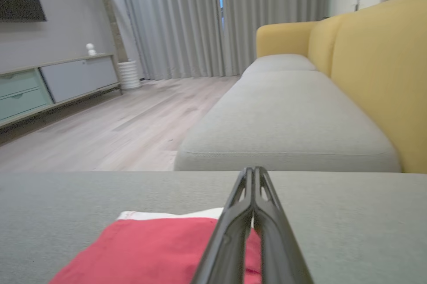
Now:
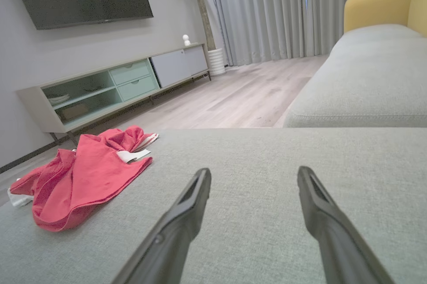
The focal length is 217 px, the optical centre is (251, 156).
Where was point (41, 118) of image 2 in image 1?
out of view
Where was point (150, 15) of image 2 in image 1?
[42, 19]
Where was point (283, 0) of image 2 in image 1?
[201, 20]
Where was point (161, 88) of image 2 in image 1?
[54, 103]
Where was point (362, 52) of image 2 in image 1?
[261, 83]
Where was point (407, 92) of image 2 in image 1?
[284, 130]
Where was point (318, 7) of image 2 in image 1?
[234, 31]
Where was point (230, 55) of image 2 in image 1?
[146, 69]
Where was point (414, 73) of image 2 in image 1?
[294, 110]
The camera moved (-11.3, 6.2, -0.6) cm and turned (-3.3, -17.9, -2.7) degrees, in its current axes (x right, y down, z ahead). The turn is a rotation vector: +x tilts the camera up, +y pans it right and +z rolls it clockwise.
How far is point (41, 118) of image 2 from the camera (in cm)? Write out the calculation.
Same point in image 1: out of view, so can't triangulate
Depth by eye ≈ 160.2 cm
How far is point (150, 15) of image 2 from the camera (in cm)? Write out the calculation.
Same point in image 1: (42, 19)
Lens distortion: too large to triangulate
Depth by eye ≈ 238.1 cm
